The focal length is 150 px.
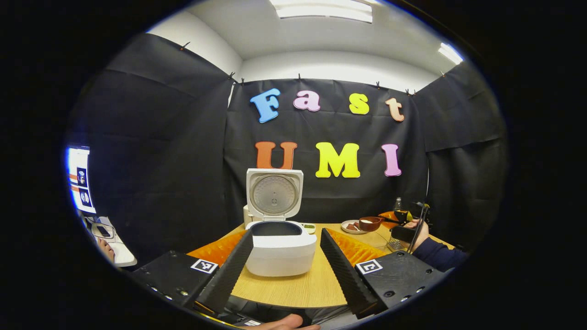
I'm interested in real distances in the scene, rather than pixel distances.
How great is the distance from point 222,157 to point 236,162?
0.126 metres

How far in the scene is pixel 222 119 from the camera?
0.990m

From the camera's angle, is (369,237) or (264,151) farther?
(264,151)

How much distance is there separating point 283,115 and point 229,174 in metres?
0.680

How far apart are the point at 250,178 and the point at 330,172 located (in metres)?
0.677

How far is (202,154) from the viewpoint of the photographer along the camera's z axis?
83.4 cm

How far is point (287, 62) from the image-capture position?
1503 millimetres

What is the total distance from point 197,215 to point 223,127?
76.0cm

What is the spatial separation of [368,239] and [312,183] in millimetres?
594

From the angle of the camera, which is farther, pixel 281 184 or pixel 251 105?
pixel 251 105

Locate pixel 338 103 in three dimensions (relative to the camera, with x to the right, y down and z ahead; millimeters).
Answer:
(378, -615, 1078)

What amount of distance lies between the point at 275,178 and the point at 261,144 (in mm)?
593

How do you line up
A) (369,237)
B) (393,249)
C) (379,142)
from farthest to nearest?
(379,142)
(369,237)
(393,249)

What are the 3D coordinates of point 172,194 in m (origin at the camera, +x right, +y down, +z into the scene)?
(-0.700, 0.173, 0.612)

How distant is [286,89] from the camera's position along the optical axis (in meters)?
1.095

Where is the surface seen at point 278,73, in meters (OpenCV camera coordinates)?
(-0.199, -1.382, 1.501)

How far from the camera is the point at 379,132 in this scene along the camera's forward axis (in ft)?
3.382

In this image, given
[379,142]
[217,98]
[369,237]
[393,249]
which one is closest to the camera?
[393,249]

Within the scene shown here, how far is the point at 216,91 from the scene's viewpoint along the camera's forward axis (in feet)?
2.876

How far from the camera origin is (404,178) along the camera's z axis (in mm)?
980

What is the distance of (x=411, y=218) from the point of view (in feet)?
0.966

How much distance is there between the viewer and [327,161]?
107.1 cm

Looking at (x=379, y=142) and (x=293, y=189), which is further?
(x=379, y=142)
